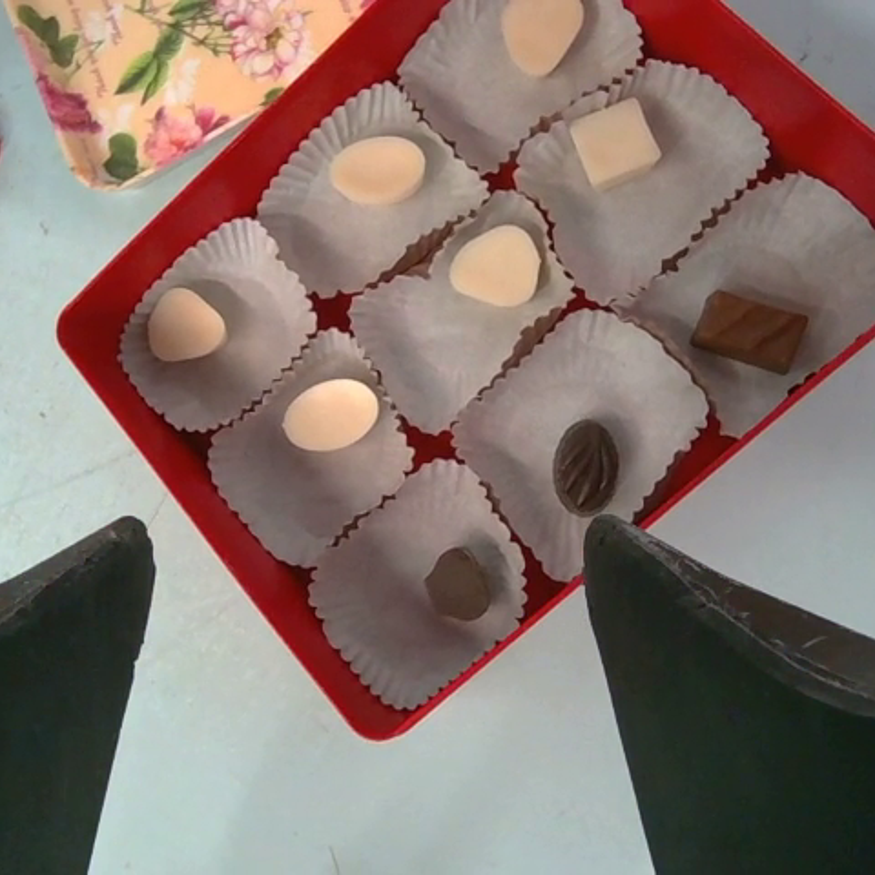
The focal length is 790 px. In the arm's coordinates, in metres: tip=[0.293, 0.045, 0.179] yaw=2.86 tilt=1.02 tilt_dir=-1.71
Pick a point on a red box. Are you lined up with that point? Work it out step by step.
Red box: at (824, 144)
Spot straight below the gripper: (466, 530)
Gap right in the image ≈ 0.126 m
Gap up in the image ≈ 0.125 m
Image right, in the arm's axes = (cos(yaw), sin(yaw)) = (cos(2.86), sin(2.86)) = (-0.961, 0.278)
Image up, in the arm's axes = (-sin(yaw), cos(yaw)) = (-0.278, -0.961)
Move = gap right × image right + gap up × image up = 0.126 × (-0.961, 0.278) + 0.125 × (-0.278, -0.961) = (-0.156, -0.085) m
Goal = tip + move = (0.293, 0.045) + (-0.156, -0.085) = (0.137, -0.040) m
Distance to move = √((-0.156)² + (-0.085)²) = 0.178 m
Lined up (within 0.02 m)? 0.178 ≥ 0.02, so no
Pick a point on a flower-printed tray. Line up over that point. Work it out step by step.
Flower-printed tray: at (154, 68)
Spot straight below the gripper: (466, 530)
Gap right in the image ≈ -0.141 m
Gap up in the image ≈ 0.216 m
Image right, in the arm's axes = (cos(yaw), sin(yaw)) = (cos(2.86), sin(2.86)) = (-0.961, 0.278)
Image up, in the arm's axes = (-sin(yaw), cos(yaw)) = (-0.278, -0.961)
Move = gap right × image right + gap up × image up = -0.141 × (-0.961, 0.278) + 0.216 × (-0.278, -0.961) = (0.075, -0.247) m
Goal = tip + move = (0.293, 0.045) + (0.075, -0.247) = (0.368, -0.202) m
Distance to move = √(0.075² + (-0.247)²) = 0.258 m
Lined up already (within 0.02 m)? 0.258 ≥ 0.02, so no
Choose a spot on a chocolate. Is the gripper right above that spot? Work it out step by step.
Chocolate: at (750, 332)
Spot straight below the gripper: (466, 530)
Gap right in the image ≈ 0.104 m
Gap up in the image ≈ 0.069 m
Image right, in the arm's axes = (cos(yaw), sin(yaw)) = (cos(2.86), sin(2.86)) = (-0.961, 0.278)
Image up, in the arm's axes = (-sin(yaw), cos(yaw)) = (-0.278, -0.961)
Move = gap right × image right + gap up × image up = 0.104 × (-0.961, 0.278) + 0.069 × (-0.278, -0.961) = (-0.119, -0.037) m
Goal = tip + move = (0.293, 0.045) + (-0.119, -0.037) = (0.174, 0.008) m
Distance to move = √((-0.119)² + (-0.037)²) = 0.125 m
Lined up (within 0.02 m)? 0.125 ≥ 0.02, so no
